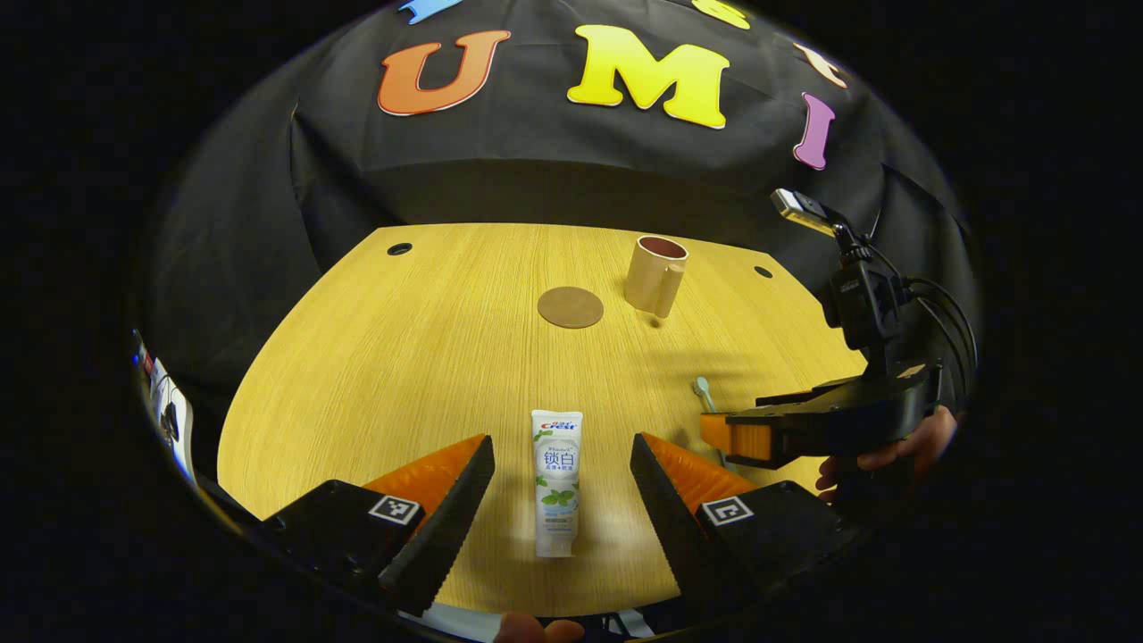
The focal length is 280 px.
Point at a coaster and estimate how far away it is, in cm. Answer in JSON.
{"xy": [569, 306], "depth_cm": 35.8}
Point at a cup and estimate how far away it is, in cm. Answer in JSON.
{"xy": [653, 282], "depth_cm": 33.9}
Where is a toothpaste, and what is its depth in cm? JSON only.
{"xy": [557, 434], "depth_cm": 20.8}
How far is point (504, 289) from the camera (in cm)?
37.6
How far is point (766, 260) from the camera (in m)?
0.587
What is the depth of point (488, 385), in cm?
26.1
